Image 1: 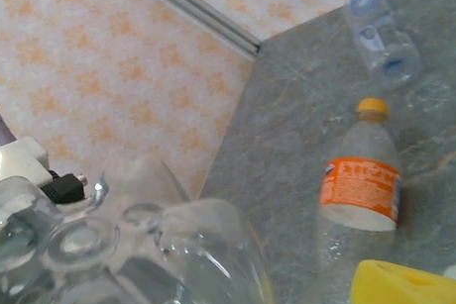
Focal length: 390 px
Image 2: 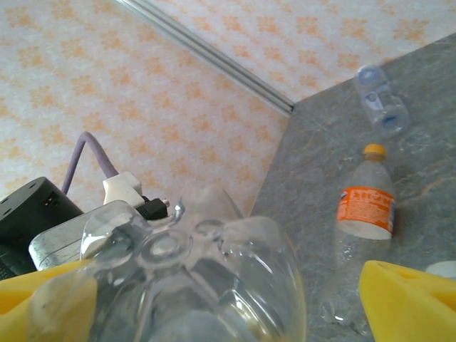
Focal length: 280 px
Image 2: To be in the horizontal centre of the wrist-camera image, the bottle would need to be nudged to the left.
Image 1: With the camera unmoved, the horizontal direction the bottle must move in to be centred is left.
